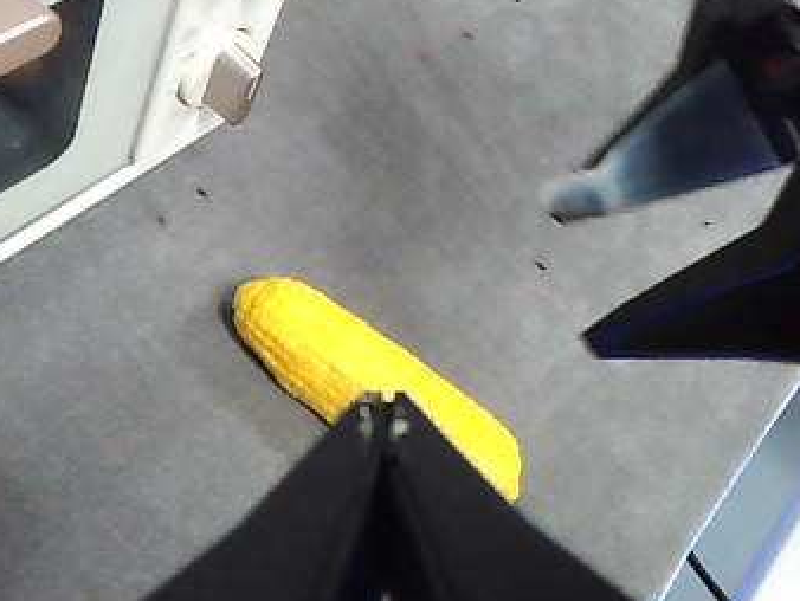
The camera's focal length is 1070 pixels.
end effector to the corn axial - 26.5 cm
